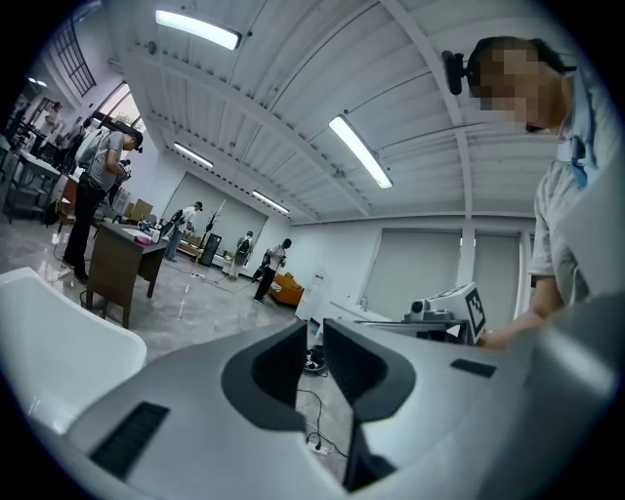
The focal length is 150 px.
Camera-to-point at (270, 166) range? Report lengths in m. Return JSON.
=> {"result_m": 2.96}
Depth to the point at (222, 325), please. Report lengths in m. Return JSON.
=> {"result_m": 1.62}
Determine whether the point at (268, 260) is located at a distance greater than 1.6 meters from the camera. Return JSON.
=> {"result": true}
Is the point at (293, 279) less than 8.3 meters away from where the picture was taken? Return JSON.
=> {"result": true}
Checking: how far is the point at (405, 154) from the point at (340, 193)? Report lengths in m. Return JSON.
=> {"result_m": 1.65}
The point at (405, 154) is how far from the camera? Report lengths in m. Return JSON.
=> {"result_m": 1.55}
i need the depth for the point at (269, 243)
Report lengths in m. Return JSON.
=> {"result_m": 4.76}
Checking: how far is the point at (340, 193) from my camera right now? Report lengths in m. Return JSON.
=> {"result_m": 3.08}
